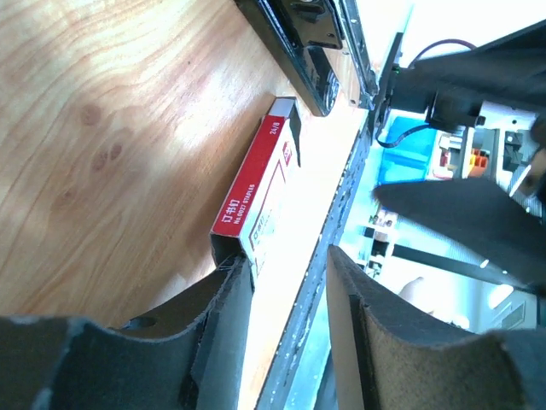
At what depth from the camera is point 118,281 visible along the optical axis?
4.03 inches

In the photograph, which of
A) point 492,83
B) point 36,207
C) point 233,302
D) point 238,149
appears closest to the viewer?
point 36,207

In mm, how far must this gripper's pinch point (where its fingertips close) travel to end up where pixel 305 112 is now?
110

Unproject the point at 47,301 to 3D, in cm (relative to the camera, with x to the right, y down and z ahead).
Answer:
(-4.9, 2.1, 8.2)

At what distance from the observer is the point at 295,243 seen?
0.941 ft

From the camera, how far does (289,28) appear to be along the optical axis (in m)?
0.146

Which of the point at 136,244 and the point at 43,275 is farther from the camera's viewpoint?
the point at 136,244

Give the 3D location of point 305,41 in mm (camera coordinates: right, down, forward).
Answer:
(14, -68, 153)

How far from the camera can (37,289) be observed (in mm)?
79

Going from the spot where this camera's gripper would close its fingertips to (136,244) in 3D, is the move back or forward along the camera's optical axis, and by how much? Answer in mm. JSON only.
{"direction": "back", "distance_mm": 43}

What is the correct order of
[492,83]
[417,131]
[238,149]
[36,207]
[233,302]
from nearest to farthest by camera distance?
[36,207] < [233,302] < [492,83] < [238,149] < [417,131]

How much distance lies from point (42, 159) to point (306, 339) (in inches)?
15.41

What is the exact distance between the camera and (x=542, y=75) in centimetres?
11.9

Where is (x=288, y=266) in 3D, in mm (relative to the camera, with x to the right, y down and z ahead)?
(13, 47, 285)

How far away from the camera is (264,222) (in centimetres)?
15.2

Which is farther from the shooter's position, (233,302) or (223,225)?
(223,225)

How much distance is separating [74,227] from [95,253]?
10mm

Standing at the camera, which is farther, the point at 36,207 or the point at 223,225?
the point at 223,225

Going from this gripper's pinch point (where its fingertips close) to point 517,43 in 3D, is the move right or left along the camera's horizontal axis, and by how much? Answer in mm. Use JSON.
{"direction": "right", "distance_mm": 88}

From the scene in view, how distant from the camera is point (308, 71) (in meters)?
0.183

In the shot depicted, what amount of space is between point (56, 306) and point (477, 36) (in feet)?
2.905

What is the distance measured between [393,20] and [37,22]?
1.739 ft

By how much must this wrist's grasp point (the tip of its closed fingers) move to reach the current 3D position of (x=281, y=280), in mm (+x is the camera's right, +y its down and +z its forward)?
(0, 38, 126)

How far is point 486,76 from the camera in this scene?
12.2 cm

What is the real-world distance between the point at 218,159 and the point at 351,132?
29.4 cm

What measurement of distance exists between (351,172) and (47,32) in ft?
1.375

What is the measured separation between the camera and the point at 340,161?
385 millimetres
